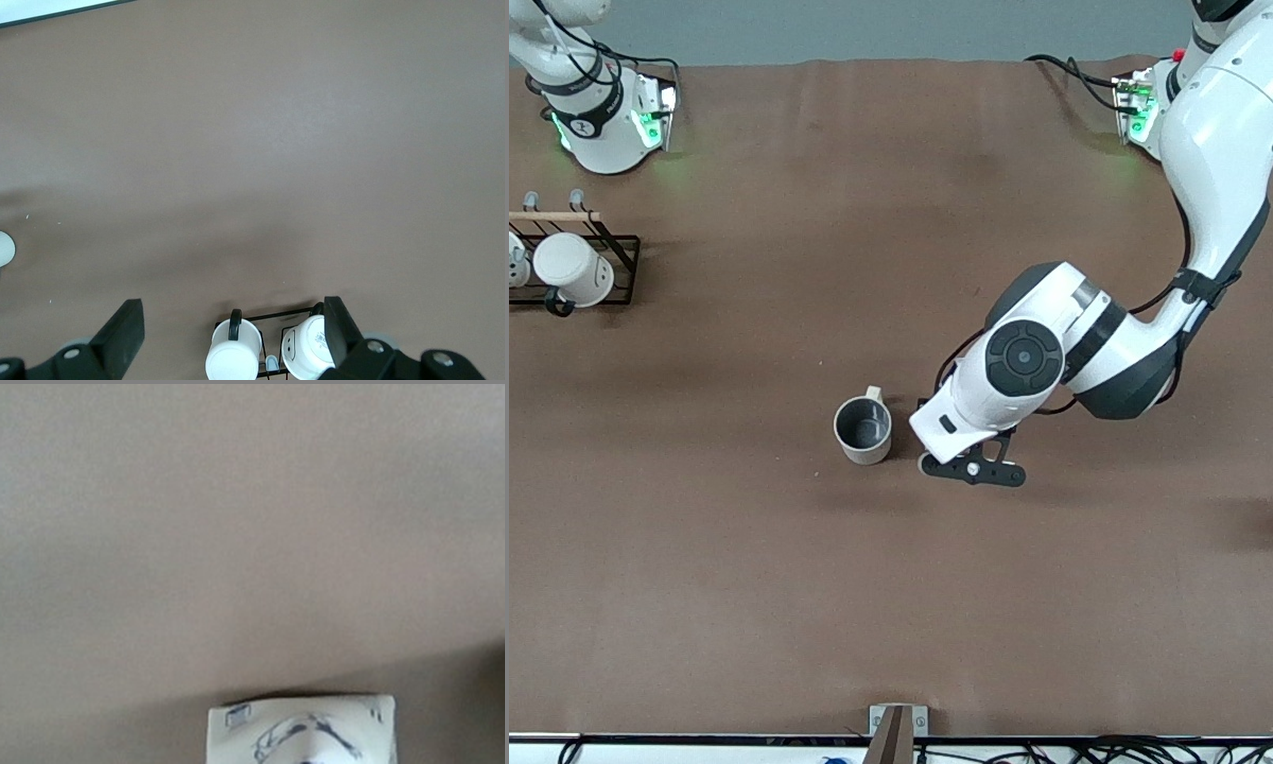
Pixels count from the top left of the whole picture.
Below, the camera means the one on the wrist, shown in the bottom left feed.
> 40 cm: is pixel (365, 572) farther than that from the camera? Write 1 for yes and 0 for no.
0
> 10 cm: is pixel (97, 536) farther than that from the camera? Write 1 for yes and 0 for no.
1
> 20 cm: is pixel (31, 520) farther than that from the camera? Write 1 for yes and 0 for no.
1
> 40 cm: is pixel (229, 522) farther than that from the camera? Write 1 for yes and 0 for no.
0
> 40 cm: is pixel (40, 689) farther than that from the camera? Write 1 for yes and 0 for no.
0
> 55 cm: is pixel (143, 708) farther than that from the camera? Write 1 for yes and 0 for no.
0
